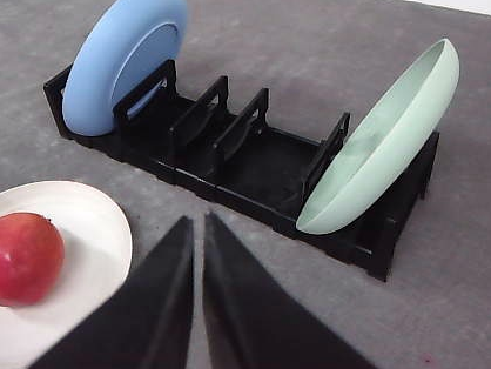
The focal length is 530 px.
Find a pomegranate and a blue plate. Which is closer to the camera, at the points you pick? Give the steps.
Pomegranate: pixel (15, 254), depth ≈ 43.5 cm
Blue plate: pixel (138, 34), depth ≈ 52.6 cm
Comparison: 43.5 < 52.6
Closer to the camera: pomegranate
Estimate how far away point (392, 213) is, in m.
0.427
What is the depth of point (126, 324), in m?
0.082
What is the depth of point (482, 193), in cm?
52.6
